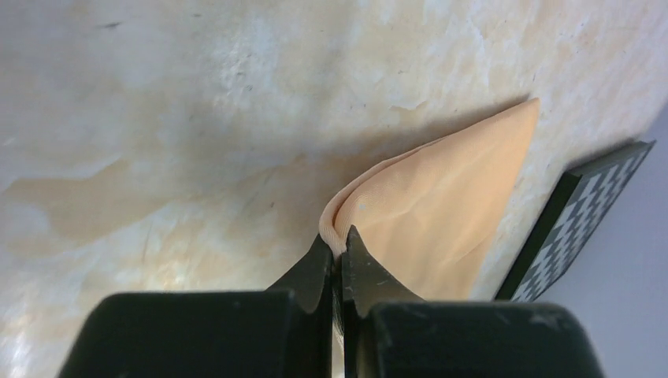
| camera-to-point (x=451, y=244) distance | 282 millimetres |
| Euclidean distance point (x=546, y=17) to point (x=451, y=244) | 175 millimetres |
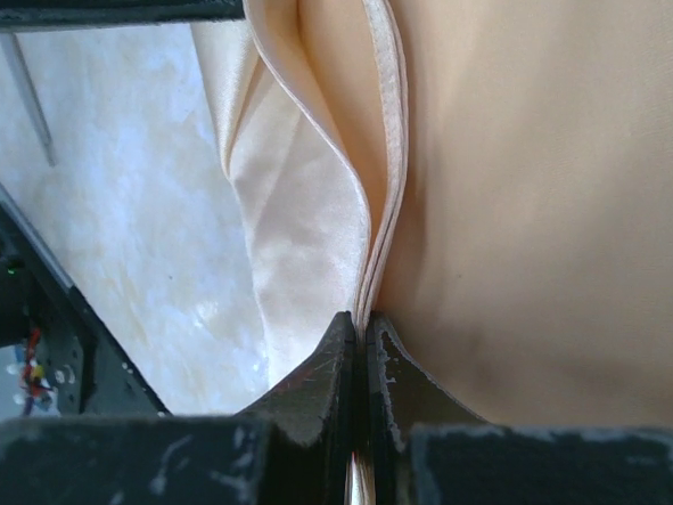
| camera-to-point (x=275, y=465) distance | 38 millimetres |
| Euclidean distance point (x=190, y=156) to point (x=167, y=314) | 86 millimetres |
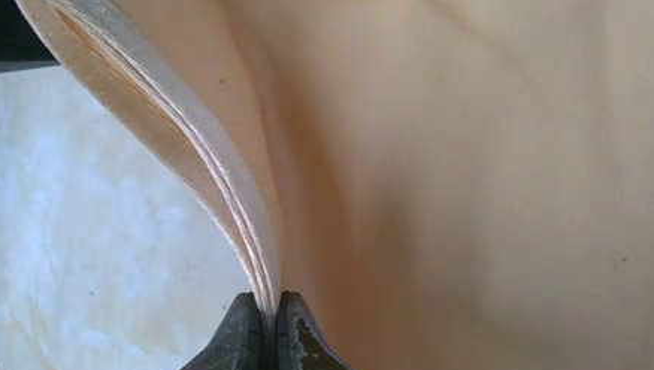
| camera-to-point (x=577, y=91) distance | 143 millimetres |
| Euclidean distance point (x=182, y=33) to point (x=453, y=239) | 88 millimetres |
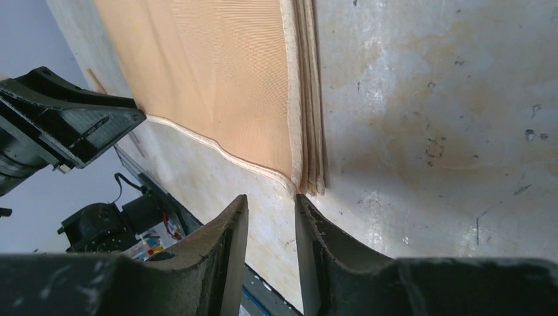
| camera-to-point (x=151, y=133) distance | 393 millimetres |
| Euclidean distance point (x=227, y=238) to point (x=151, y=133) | 350 millimetres |
